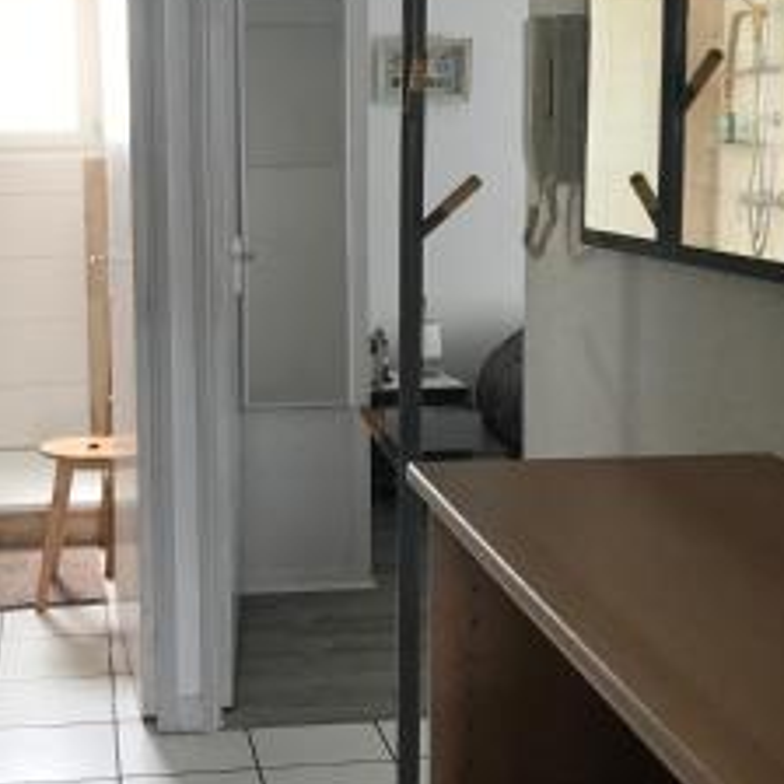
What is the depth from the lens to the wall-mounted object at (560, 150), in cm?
236.1
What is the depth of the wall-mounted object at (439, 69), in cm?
543.0
